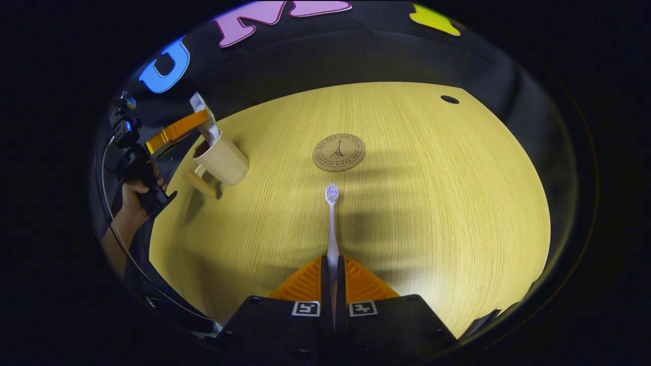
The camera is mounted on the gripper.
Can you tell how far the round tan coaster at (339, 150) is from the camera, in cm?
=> 27.6 centimetres.
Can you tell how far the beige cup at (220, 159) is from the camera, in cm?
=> 25.0 centimetres.
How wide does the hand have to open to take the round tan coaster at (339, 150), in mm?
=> 95 millimetres.
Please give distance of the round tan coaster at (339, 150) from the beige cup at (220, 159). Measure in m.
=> 0.220 metres.
